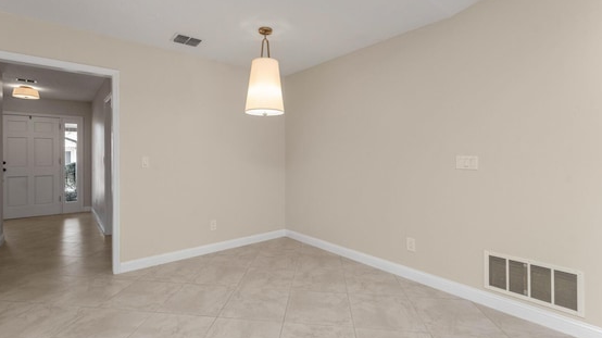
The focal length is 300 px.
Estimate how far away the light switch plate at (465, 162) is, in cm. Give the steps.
Edges: (455, 162), (478, 163)
Actual size ≈ 19.8 cm
Apparent size = sqrt((478 - 455)^2 + (163 - 162)^2) = 23 px
Depth = focal length * actual size / apparent size = 300 * 19.8 / 23 = 258.3 cm
